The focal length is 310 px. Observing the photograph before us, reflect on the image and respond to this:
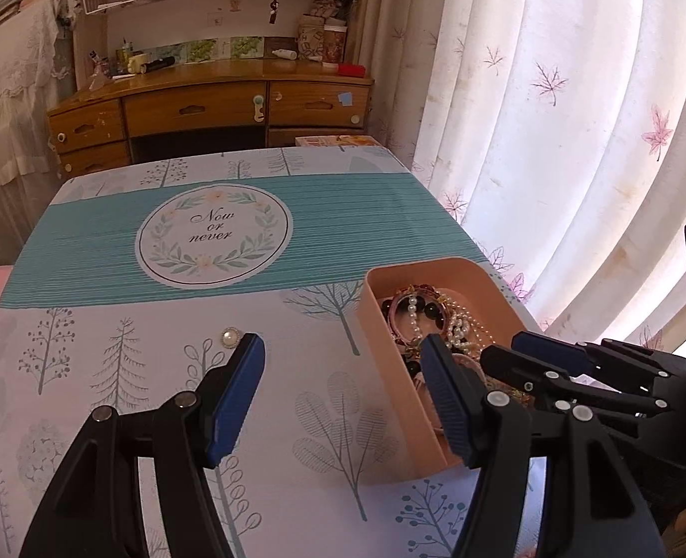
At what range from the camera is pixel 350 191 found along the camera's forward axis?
1.444 feet

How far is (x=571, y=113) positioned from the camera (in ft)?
0.982

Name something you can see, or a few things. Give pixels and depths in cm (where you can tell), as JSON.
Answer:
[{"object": "wooden desk", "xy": [212, 105], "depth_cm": 78.3}, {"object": "small pearl earring", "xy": [229, 338]}, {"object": "white curtain", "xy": [577, 115], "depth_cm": 29.3}]

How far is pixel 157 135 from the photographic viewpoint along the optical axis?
0.806 m

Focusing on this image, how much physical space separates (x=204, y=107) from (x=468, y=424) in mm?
1023

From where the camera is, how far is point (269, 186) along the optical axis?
1.396ft

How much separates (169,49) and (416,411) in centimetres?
158.4

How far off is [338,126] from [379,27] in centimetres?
39.4

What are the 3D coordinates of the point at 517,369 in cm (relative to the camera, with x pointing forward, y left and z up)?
(14.0, -9.3, -5.0)

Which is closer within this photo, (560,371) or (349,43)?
(560,371)

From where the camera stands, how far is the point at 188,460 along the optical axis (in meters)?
0.055

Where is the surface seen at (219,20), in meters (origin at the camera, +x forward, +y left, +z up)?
(0.917, 0.557, 1.128)

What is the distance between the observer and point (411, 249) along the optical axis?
364mm

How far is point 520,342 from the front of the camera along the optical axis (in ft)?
0.580

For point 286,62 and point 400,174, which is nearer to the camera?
point 400,174

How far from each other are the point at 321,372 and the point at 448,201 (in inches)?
22.02

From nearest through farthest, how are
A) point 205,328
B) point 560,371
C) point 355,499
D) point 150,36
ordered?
1. point 560,371
2. point 355,499
3. point 205,328
4. point 150,36

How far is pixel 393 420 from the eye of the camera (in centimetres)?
22.0
